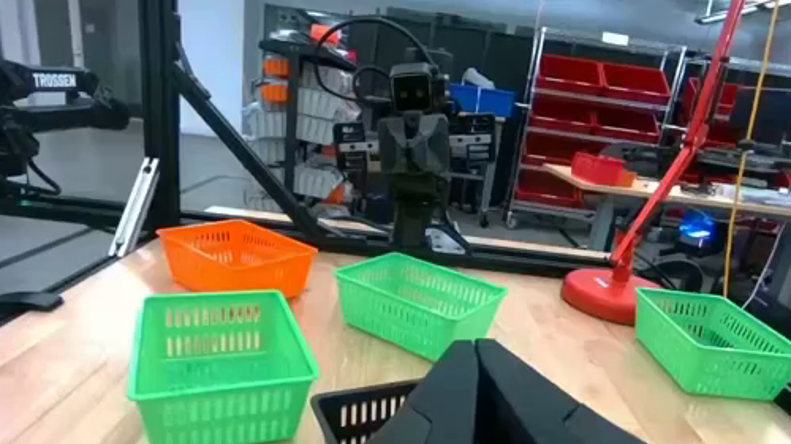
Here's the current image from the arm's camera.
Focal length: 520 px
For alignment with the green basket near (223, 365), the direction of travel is left.
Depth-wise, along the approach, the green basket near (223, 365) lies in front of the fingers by 273 mm.
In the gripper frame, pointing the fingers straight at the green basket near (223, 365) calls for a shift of 175 mm left and 166 mm down.
